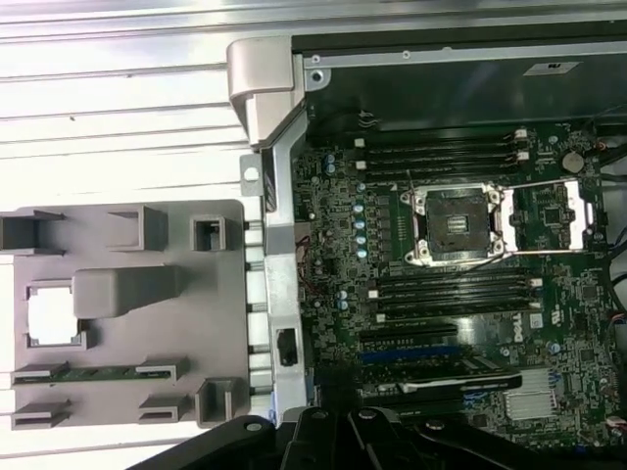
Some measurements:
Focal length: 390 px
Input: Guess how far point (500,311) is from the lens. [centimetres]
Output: About 35.6 centimeters
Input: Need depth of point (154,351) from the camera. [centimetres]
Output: About 36.3 centimeters
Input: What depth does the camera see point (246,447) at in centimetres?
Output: About 10.2 centimeters
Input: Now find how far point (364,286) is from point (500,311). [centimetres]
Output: About 12.8 centimeters
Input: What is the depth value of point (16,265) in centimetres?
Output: About 36.3 centimeters
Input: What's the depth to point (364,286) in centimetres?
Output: About 35.5 centimeters
